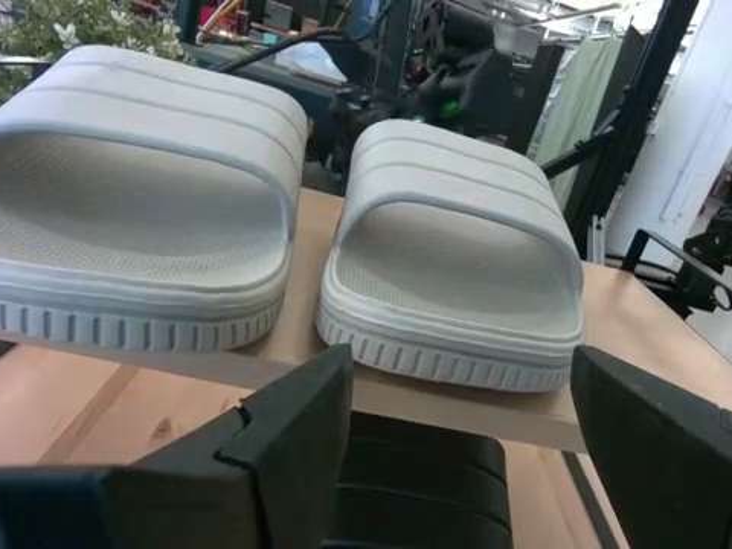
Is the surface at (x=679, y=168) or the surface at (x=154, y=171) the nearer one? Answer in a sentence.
The surface at (x=154, y=171) is nearer.

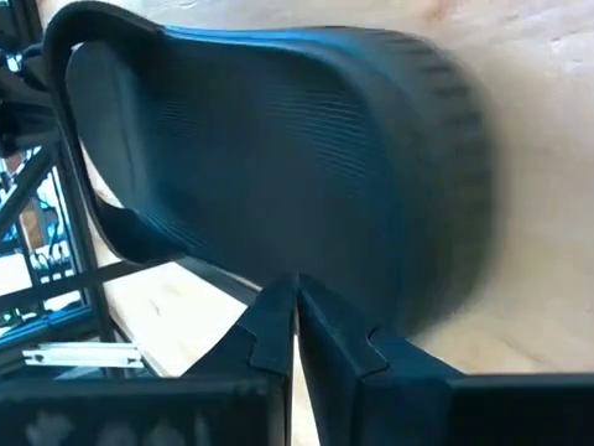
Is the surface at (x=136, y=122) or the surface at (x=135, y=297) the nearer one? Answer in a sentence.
The surface at (x=136, y=122) is nearer.

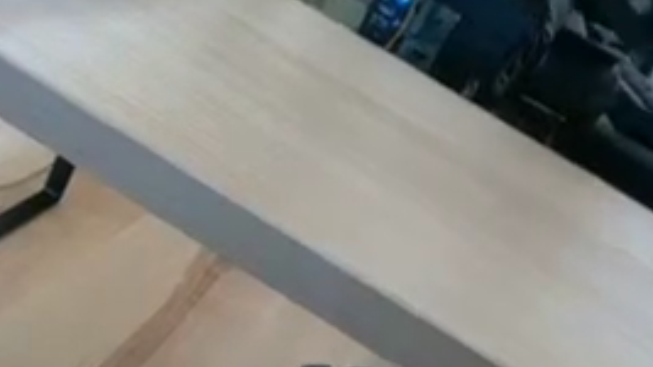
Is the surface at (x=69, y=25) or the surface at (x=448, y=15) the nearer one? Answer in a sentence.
The surface at (x=69, y=25) is nearer.

